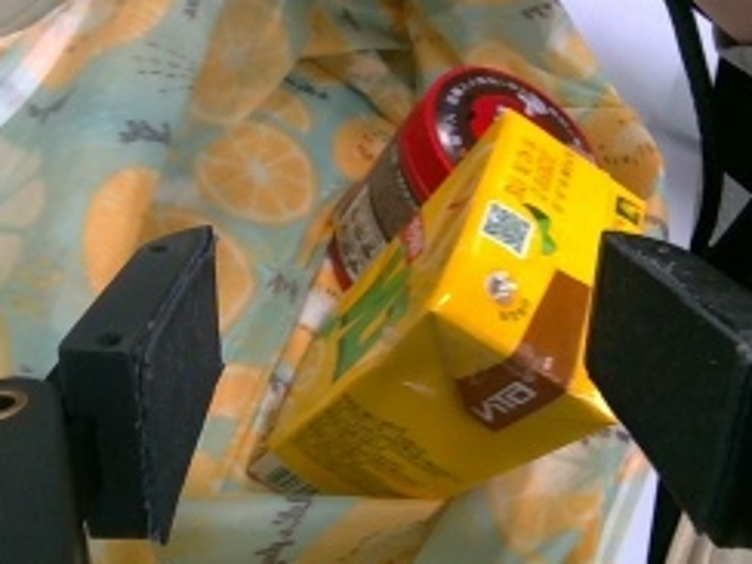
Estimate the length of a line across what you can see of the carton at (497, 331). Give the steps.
Real size ≈ 9.3 cm
Opposite edges: (378, 494), (612, 177)
Size in pixels = sqrt((612 - 378)^2 + (494 - 177)^2) = 394 px
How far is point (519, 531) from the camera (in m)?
0.152
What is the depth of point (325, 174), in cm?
26.8
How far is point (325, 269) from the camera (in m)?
0.238
